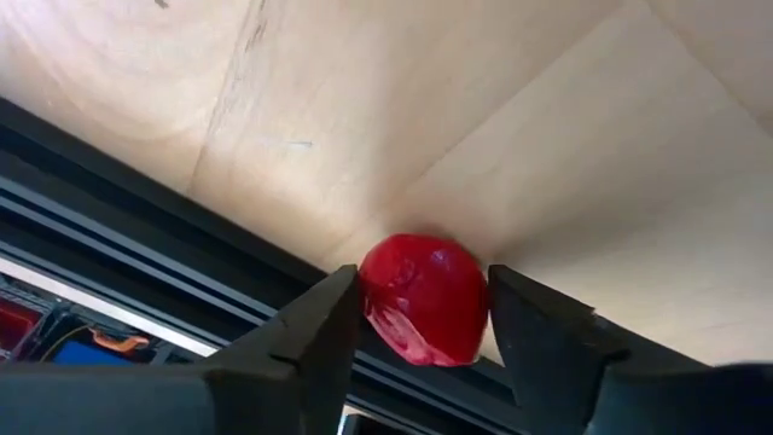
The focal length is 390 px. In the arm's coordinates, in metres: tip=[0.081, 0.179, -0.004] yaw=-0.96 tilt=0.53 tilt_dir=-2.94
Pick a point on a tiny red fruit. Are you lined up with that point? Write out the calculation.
Tiny red fruit: at (423, 297)
Going straight down, the gripper lands at: (426, 290)
Error right in the picture ≈ 0.000 m
Error up in the picture ≈ 0.009 m
Picture right, in the arm's axes = (cos(yaw), sin(yaw)) = (cos(-0.96), sin(-0.96)) = (0.574, -0.819)
Picture up, in the arm's axes = (-sin(yaw), cos(yaw)) = (0.819, 0.574)
Move = error right × picture right + error up × picture up = 0.000 × (0.574, -0.819) + 0.009 × (0.819, 0.574) = (0.007, 0.005) m
New position = tip + move = (0.081, 0.179) + (0.007, 0.005) = (0.088, 0.184) m
Length of the move = √(0.007² + 0.005²) = 0.009 m
Lined up (within 0.02 m)? 0.009 < 0.02, so yes
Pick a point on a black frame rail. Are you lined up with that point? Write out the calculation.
Black frame rail: at (146, 230)
Going straight down, the gripper lands at: (426, 290)
Error right in the picture ≈ -0.083 m
Error up in the picture ≈ 0.008 m
Picture right, in the arm's axes = (cos(yaw), sin(yaw)) = (cos(-0.96), sin(-0.96)) = (0.574, -0.819)
Picture up, in the arm's axes = (-sin(yaw), cos(yaw)) = (0.819, 0.574)
Move = error right × picture right + error up × picture up = -0.083 × (0.574, -0.819) + 0.008 × (0.819, 0.574) = (-0.041, 0.073) m
New position = tip + move = (0.081, 0.179) + (-0.041, 0.073) = (0.040, 0.252) m
Length of the move = √((-0.041)² + 0.073²) = 0.084 m
Lined up (within 0.02 m)? 0.084 ≥ 0.02, so no
